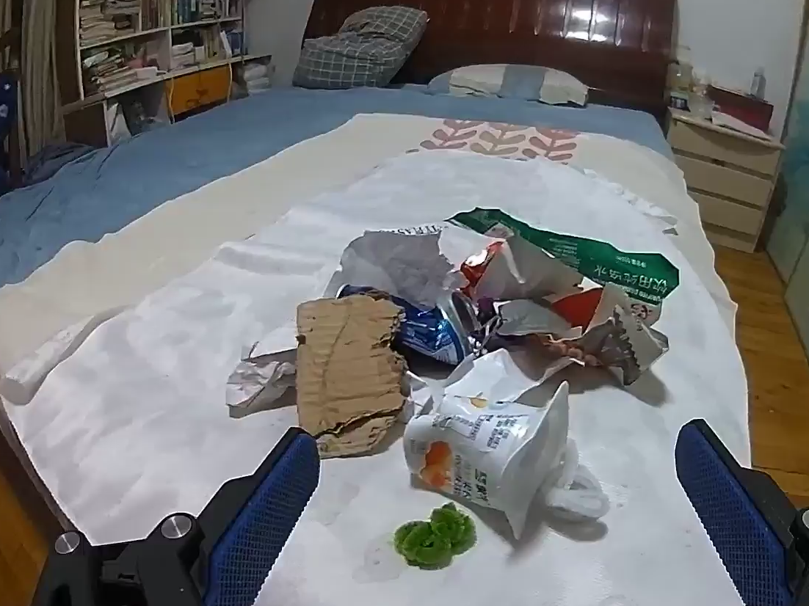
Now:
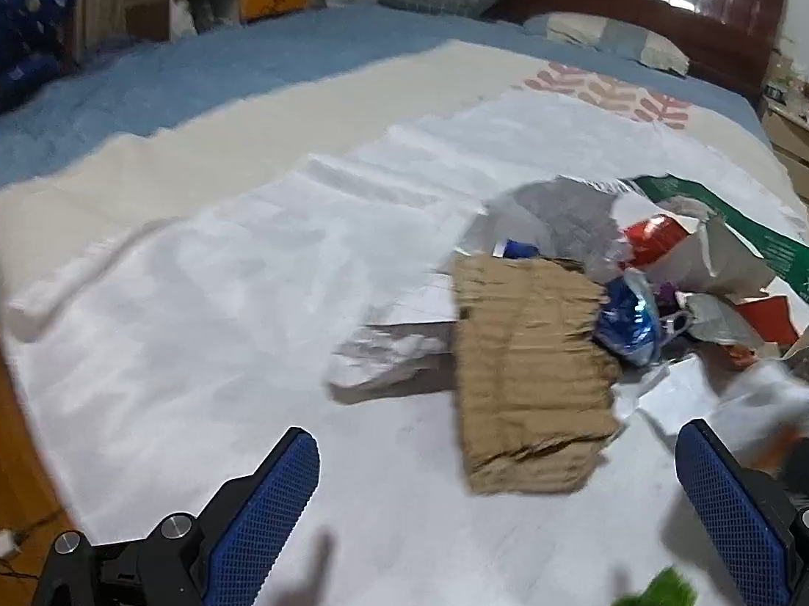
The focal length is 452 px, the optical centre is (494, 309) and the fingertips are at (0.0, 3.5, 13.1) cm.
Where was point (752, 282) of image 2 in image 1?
[561, 281]
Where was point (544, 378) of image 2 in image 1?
[355, 377]
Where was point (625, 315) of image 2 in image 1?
[430, 326]
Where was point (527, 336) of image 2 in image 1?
[344, 350]
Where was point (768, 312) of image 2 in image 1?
[579, 303]
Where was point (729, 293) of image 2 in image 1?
[547, 295]
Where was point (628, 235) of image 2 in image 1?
[461, 265]
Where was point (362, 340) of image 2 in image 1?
[241, 371]
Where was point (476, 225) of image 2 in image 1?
[334, 280]
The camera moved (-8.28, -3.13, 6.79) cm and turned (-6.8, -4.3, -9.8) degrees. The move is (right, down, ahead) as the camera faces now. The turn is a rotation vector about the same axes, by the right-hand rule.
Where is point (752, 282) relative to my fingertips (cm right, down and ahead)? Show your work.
Same point in image 1: (561, 281)
Lens distortion: too large to triangulate
Depth ≈ 24.2 cm
Right of the camera ≈ 15.6 cm
Down from the camera ≈ -1.7 cm
Offset = (right, down, depth) - fingertips = (15.6, -1.7, 24.2) - (0.0, 3.5, 13.1) = (15.6, -5.2, 11.1) cm
Between the fingers? no
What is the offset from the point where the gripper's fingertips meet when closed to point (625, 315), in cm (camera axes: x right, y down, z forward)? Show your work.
Same point in image 1: (430, 326)
Lens distortion: small
Without the rotation = (430, 326) rotated by (6.8, 4.3, 9.8) degrees = (467, 264)
Shift in x = 467 - 625 = -158 px
Pixels from centre = 467 - 494 = -27 px
Depth = (focal length * move right - pixels from centre * move ahead) / shift = (452 * (-8.28) - (-27) * 6.79) / (-158) = (-3742.56 - (-183.33)) / (-158) = -3559.23 / (-158) = 22.5 cm
Right of the camera ≈ 6.7 cm
Down from the camera ≈ 0.3 cm
Offset = (right, down, depth) - fingertips = (6.7, 0.3, 22.5) - (0.0, 3.5, 13.1) = (6.7, -3.2, 9.4) cm
Between the fingers? no
